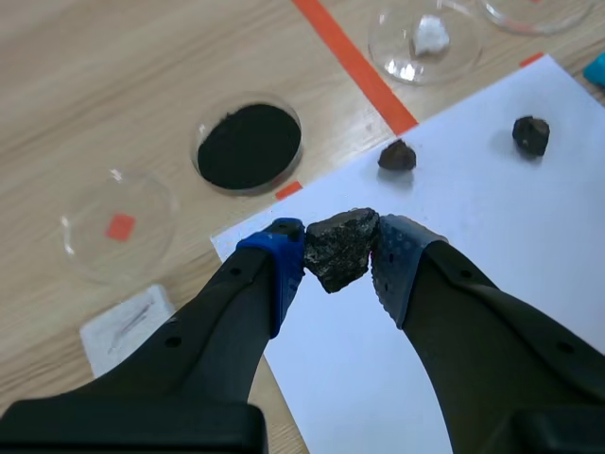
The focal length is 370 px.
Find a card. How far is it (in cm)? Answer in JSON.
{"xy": [128, 326], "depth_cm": 24.5}
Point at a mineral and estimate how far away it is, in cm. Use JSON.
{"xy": [342, 244], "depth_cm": 13.0}
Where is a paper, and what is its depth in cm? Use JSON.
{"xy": [492, 218], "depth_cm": 25.2}
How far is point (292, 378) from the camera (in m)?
0.23
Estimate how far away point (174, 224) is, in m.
0.28
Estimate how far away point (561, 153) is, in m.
0.26
